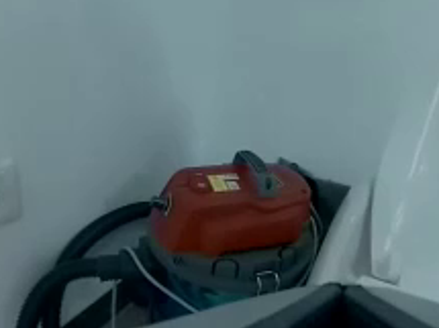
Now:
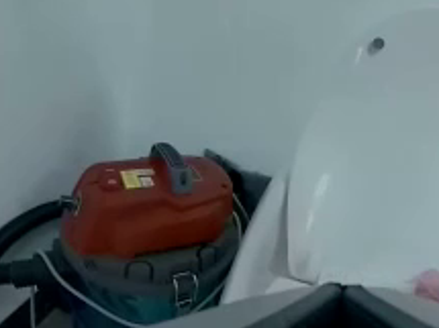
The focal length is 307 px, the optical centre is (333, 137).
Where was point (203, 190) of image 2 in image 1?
[285, 195]
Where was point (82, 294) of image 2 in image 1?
[167, 289]
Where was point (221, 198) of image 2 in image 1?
[301, 203]
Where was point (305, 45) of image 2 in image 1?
[375, 59]
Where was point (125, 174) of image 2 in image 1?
[212, 178]
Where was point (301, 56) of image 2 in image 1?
[372, 69]
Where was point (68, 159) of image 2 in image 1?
[151, 164]
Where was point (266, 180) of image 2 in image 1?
[344, 188]
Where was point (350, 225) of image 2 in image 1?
[428, 229]
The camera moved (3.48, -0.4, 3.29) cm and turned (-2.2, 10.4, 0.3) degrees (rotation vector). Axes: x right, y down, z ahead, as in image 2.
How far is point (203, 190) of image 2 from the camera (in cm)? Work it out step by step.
Match in image 1: (285, 195)
Lens distortion: too large to triangulate
Depth by eye ≈ 50.2 cm
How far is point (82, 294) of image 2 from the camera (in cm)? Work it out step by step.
Match in image 1: (167, 289)
Lens distortion: too large to triangulate
Depth by eye ≈ 37.9 cm
